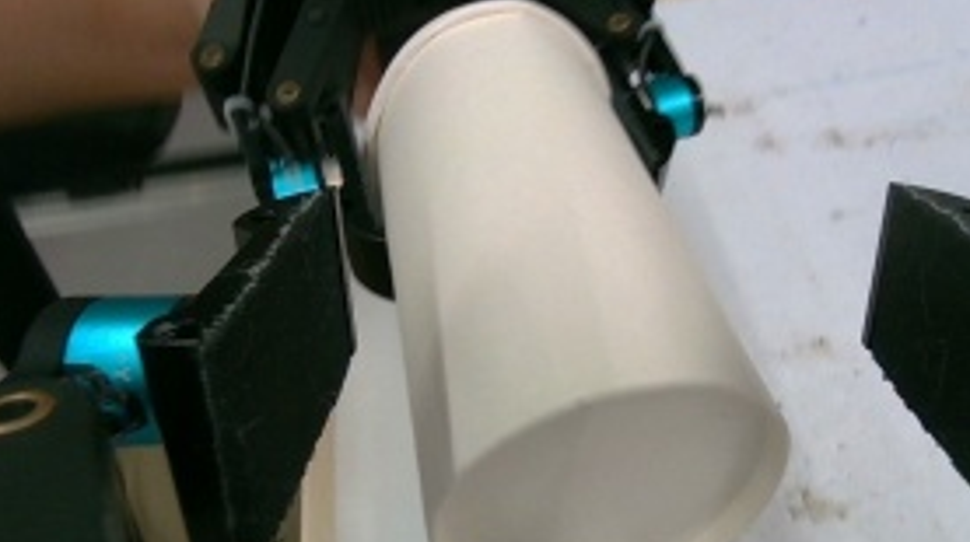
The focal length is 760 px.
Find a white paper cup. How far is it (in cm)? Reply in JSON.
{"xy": [604, 428], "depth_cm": 8.9}
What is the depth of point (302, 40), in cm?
17.6
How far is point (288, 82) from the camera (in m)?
0.167
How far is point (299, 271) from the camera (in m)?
0.089
